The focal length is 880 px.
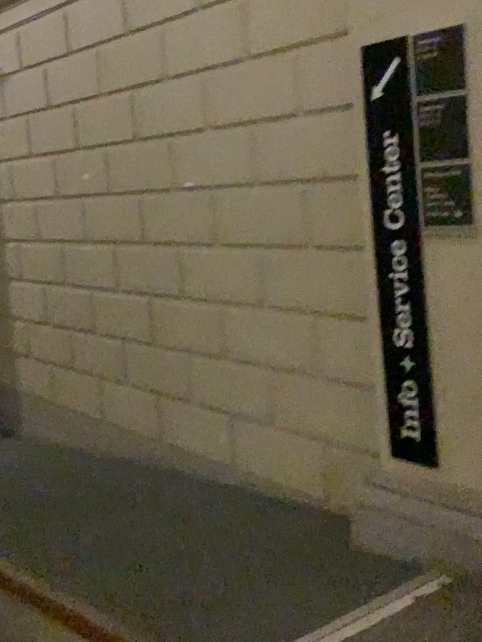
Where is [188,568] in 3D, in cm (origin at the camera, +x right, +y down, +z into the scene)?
(-20, 93, 341)

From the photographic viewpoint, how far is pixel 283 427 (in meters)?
4.01

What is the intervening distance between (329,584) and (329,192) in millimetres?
1486

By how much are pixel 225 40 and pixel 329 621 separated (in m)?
2.47

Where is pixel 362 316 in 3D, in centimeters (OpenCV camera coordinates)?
(48, -2, 355)

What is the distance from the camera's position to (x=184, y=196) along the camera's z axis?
434 centimetres

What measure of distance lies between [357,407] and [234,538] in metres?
0.74

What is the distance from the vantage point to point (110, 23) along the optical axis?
15.2 feet

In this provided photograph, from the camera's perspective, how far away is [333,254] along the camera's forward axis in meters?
3.60

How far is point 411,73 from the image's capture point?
2919 millimetres

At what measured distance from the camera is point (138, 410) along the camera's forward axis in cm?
501

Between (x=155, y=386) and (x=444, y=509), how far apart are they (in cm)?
210

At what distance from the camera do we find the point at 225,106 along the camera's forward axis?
397 centimetres

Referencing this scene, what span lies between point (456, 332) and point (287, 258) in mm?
1016

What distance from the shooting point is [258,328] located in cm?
403

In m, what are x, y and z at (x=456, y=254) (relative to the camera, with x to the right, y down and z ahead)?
(0.71, -0.22, 2.92)

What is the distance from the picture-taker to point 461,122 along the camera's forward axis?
2802mm
